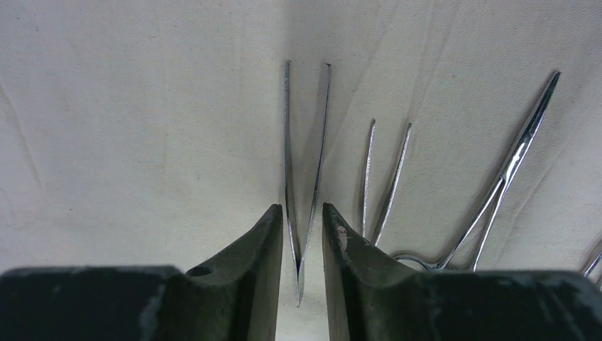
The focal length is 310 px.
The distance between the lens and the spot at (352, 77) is 12.2 centimetres.
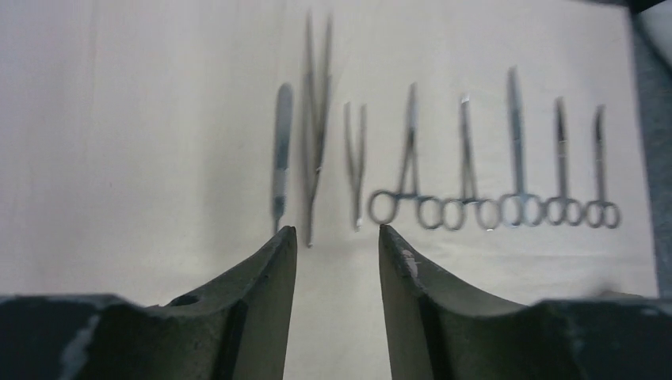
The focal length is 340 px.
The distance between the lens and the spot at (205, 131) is 24.0 centimetres.
